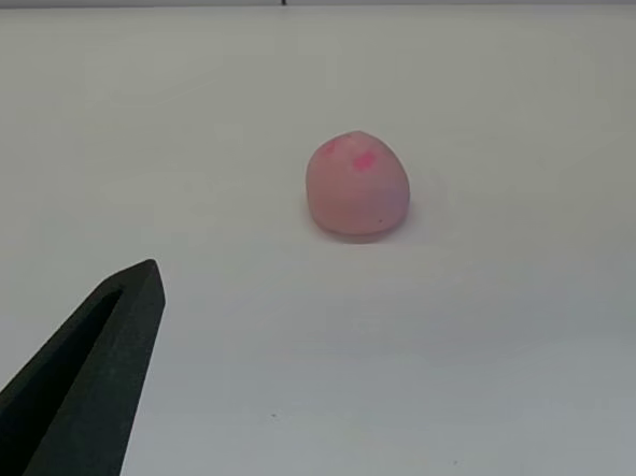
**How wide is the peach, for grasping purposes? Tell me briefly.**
The true width of the peach is 5.9 centimetres.

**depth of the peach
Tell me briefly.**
The distance from the camera to the peach is 38.3 centimetres.

